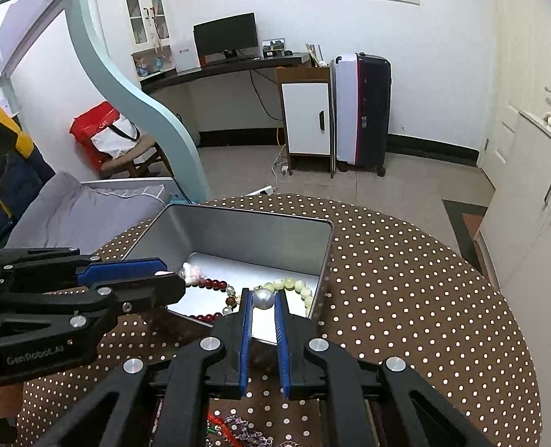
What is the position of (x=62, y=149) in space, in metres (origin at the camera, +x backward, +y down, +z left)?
(-1.117, -0.498, 1.339)

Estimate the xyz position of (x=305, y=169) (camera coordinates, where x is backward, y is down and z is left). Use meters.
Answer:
(-1.737, -0.384, -0.215)

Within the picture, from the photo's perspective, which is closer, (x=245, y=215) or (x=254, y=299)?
(x=254, y=299)

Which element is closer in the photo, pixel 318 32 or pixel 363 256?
pixel 363 256

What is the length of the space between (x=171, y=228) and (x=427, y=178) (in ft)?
6.006

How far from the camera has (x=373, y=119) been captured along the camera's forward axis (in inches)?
53.02

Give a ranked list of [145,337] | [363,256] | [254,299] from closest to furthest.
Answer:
[254,299] → [145,337] → [363,256]

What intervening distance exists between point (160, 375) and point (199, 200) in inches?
29.93

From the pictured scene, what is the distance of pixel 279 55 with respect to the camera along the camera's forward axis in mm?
1453

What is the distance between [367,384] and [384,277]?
15.8 cm

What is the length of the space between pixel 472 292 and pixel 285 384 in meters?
0.211

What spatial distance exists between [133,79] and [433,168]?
238.0 centimetres

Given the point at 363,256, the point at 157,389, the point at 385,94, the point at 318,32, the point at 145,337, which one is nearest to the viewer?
the point at 157,389

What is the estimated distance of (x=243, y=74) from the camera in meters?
1.821

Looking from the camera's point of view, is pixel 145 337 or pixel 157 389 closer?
pixel 157 389

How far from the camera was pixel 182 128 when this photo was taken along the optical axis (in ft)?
2.101

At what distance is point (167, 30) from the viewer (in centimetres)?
153.9

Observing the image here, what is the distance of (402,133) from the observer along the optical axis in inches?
71.91

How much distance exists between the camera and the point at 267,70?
1.758 m

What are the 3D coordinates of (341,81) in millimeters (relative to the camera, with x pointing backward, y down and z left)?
(-1243, -814, -385)

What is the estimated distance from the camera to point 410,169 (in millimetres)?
1650

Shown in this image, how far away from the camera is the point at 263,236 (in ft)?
0.647

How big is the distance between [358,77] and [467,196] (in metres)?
1.084
